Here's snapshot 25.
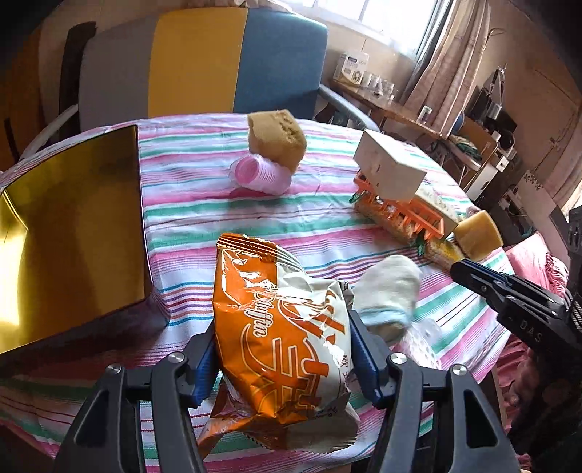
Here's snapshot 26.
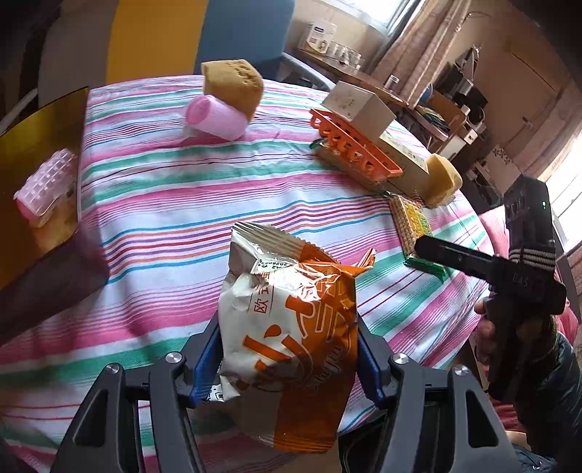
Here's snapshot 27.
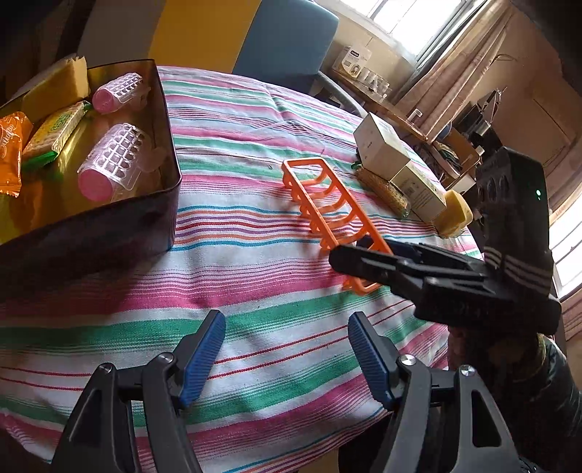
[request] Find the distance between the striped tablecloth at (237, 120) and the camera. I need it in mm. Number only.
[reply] 243
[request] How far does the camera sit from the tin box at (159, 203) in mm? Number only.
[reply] 86
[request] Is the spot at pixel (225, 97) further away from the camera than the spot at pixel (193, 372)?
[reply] Yes
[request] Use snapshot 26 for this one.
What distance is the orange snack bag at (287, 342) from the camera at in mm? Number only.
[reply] 81
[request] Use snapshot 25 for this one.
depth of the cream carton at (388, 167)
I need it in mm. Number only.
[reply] 212
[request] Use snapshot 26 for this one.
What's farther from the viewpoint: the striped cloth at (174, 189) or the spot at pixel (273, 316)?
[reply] striped cloth at (174, 189)
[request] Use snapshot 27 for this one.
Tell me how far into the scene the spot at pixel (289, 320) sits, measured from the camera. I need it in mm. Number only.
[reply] 135
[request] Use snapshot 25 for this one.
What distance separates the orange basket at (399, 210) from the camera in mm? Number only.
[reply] 240
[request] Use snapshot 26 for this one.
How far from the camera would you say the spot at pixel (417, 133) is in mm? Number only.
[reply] 1517
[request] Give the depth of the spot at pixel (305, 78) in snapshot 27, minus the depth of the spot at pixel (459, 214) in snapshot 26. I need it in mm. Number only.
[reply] 425
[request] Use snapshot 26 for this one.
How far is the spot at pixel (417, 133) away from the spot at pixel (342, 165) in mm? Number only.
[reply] 1926
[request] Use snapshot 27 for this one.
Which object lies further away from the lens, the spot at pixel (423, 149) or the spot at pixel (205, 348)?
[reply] spot at pixel (423, 149)
